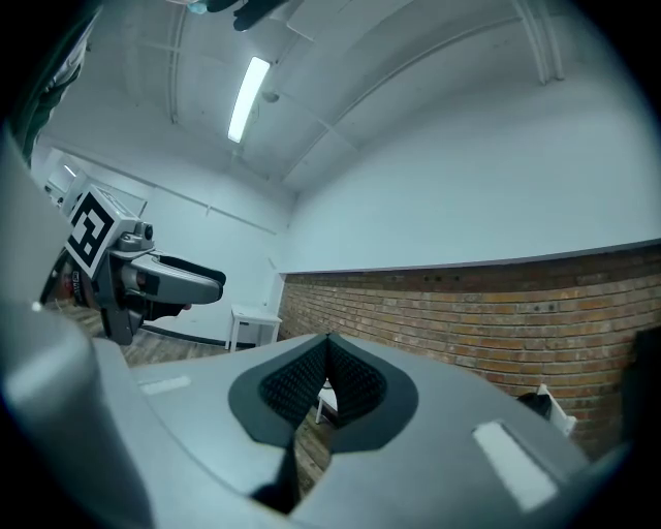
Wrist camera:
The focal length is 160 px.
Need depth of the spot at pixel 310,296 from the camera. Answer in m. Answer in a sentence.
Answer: Seen from the camera, the spot at pixel 310,296 lies at a depth of 1.93 m.
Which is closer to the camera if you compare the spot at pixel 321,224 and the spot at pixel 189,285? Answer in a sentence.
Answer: Of the spot at pixel 321,224 and the spot at pixel 189,285, the one in front from the camera's view is the spot at pixel 189,285.
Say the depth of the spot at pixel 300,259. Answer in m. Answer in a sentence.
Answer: From the viewpoint of this photo, the spot at pixel 300,259 is 2.13 m away.
